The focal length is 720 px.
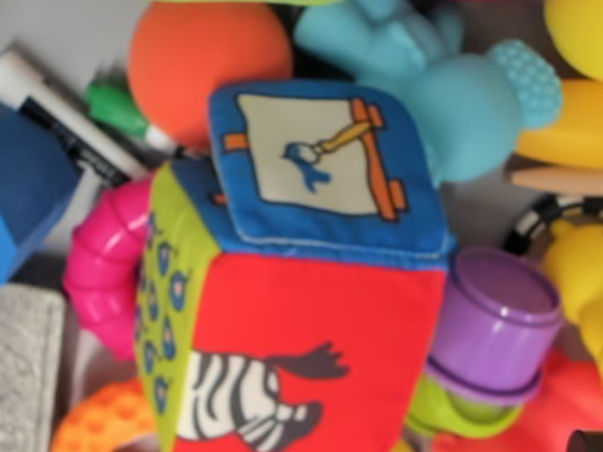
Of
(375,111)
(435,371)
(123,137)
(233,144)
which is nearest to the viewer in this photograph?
(233,144)

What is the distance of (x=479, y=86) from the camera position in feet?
0.84

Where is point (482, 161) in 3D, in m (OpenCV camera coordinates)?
(0.064, -0.023, 0.258)

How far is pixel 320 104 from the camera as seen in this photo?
24.1 cm

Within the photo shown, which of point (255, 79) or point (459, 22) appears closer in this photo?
point (255, 79)

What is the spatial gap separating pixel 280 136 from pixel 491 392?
0.13 metres

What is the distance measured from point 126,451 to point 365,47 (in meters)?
0.21

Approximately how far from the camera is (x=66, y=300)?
316 millimetres

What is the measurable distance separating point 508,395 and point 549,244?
7.4cm

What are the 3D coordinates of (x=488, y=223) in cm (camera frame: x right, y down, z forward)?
(8.2, -0.1, 32.0)

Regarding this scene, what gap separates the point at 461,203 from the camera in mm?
317

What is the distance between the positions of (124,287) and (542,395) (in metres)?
0.18

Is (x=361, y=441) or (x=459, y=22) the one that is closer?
(x=361, y=441)

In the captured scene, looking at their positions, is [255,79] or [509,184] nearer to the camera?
[255,79]

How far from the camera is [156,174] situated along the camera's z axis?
27.2 cm

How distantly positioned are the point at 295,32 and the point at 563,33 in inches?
3.93

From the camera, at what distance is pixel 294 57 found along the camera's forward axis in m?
0.28

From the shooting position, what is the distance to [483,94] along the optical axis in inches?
10.02

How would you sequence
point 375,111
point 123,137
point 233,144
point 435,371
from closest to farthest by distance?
point 233,144, point 375,111, point 435,371, point 123,137

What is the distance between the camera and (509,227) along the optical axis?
12.62 inches

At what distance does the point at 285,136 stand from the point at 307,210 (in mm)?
32

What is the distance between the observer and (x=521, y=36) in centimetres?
29.8

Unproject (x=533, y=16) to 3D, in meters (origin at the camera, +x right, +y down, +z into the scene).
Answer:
(0.093, -0.084, 0.295)
